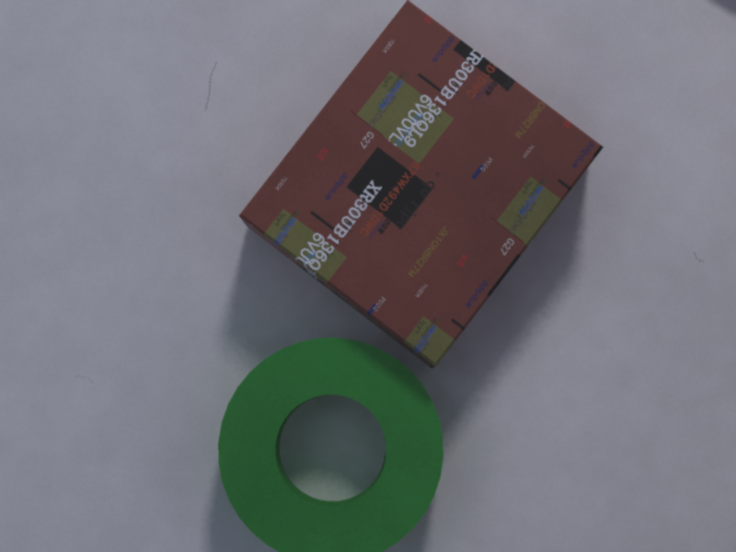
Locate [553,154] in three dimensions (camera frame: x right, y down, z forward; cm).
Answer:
(5.3, -3.5, 39.5)

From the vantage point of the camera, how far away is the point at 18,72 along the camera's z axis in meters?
0.425

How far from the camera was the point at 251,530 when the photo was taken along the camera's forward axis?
0.395 meters

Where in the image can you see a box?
(419, 184)

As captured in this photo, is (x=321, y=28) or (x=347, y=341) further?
(x=321, y=28)

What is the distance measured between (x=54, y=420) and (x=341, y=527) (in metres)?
0.094

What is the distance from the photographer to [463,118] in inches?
15.58

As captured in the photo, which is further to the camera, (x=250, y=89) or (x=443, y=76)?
(x=250, y=89)

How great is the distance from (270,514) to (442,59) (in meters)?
0.140

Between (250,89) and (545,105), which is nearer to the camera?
(545,105)

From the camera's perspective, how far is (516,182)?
39.4 cm

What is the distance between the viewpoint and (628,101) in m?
0.424

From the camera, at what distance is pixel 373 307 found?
0.391 meters

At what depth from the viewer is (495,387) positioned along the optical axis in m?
0.417

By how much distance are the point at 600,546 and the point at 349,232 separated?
12.1 centimetres

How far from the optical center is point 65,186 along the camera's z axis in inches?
16.62

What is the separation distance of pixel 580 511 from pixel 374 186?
0.116m

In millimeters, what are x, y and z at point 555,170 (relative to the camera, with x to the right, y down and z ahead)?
(54, -30, 394)
